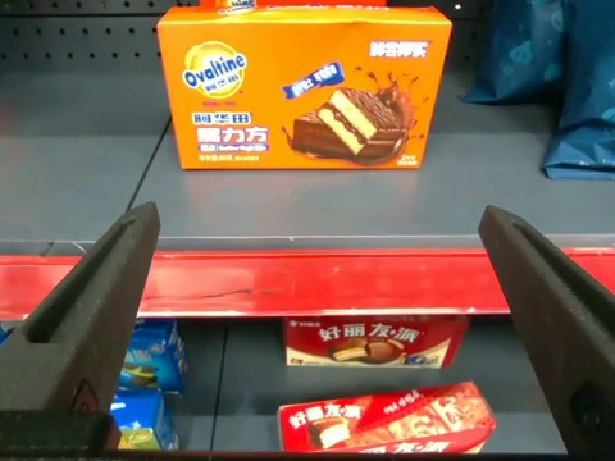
Query: Can you tell me whether the surface at [408, 174] or the surface at [447, 357] is closer to the camera? Answer in a sentence.
Result: The surface at [408, 174] and the surface at [447, 357] differ in depth, and the closer of them is the surface at [408, 174].
Query: Estimate the distance between the camera and the surface at [534, 249]. Round it. Answer in a sentence.
Result: The estimated depth of the surface at [534, 249] from the camera is 11 centimetres.
Query: Say whether the surface at [534, 31] is located less than 80 centimetres from the camera that shot this. Yes or no?
Result: yes
Query: Find the distance between the surface at [192, 97] and the camera. Round it. Answer in a sentence.
Result: The depth of the surface at [192, 97] is 27 centimetres.
Query: I need to know if the surface at [575, 96] is closer than 20 centimetres to the camera. Yes or no?
Result: no
Query: Please tell me the depth of the surface at [365, 77] as seen from the camera. Round it. Answer in a sentence.
Result: As far as I can tell, the surface at [365, 77] is 28 centimetres from the camera.
Query: how far between the surface at [447, 357] and the surface at [408, 174]
Round it. Answer in a sentence.
Result: distance from the surface at [447, 357] to the surface at [408, 174] is roughly 43 centimetres
